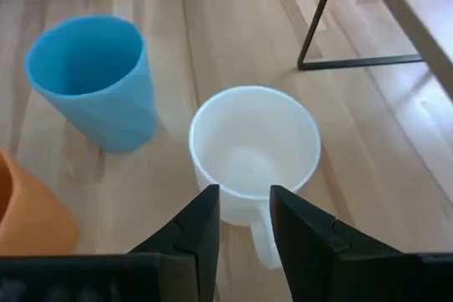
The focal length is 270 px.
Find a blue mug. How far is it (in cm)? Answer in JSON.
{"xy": [93, 80], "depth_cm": 25.8}
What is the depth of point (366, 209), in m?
0.248
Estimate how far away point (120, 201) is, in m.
0.245
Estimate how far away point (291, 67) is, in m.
0.330
